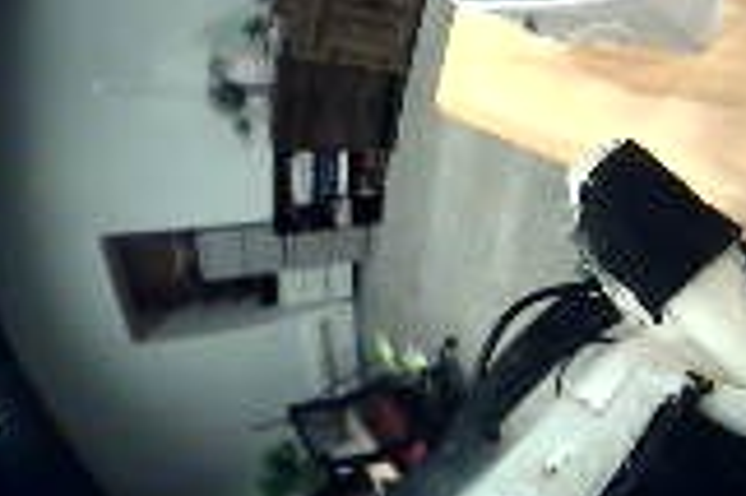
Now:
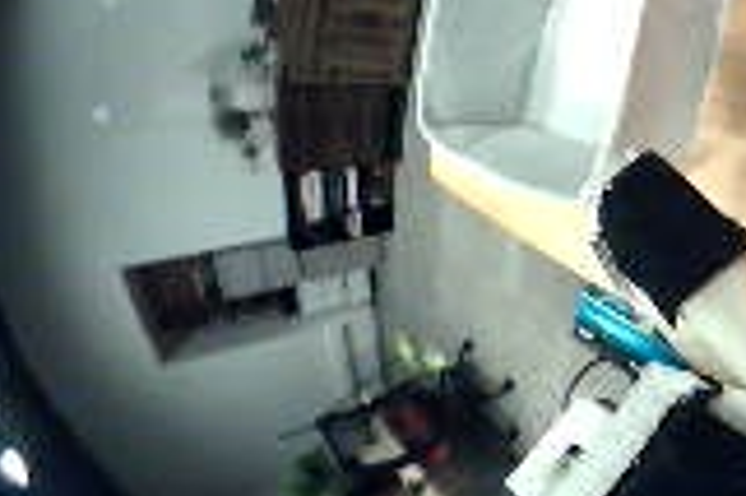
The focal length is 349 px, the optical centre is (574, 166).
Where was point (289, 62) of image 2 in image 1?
[291, 38]
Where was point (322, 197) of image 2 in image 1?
[311, 181]
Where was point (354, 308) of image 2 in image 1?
[334, 304]
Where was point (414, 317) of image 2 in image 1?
[396, 315]
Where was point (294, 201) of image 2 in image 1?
[283, 183]
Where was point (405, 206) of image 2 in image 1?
[395, 196]
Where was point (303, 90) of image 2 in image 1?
[303, 67]
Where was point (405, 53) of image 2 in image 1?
[407, 41]
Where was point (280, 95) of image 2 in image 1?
[279, 70]
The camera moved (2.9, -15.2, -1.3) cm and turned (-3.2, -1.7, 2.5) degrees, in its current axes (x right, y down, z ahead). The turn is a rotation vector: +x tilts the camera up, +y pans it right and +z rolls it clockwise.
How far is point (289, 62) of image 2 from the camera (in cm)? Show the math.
In image 1: (291, 38)
Lens distortion: too large to triangulate
Depth ≈ 155.0 cm
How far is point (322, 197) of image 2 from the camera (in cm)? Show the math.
In image 1: (311, 181)
Lens distortion: too large to triangulate
Depth ≈ 200.9 cm
